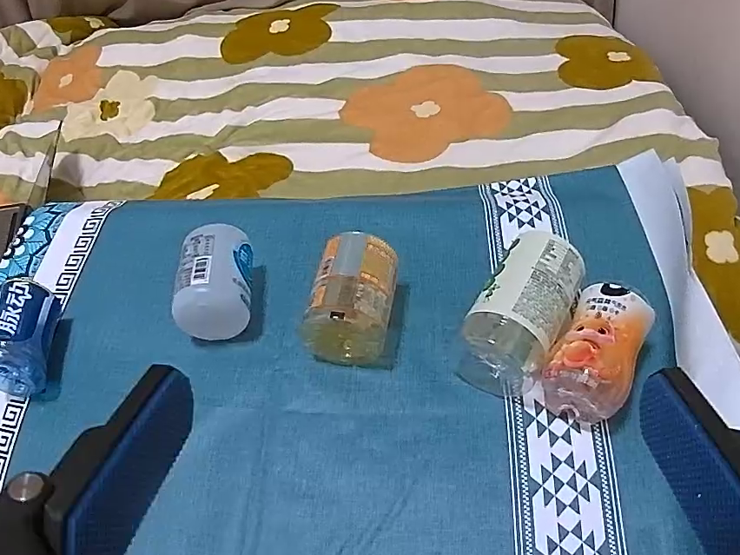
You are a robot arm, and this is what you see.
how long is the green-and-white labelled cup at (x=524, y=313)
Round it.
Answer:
12 centimetres
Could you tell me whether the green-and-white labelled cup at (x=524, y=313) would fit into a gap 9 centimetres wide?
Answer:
yes
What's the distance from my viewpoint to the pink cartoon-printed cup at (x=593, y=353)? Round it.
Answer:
31 centimetres
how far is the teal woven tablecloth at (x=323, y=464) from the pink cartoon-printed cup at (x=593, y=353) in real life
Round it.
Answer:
19 centimetres
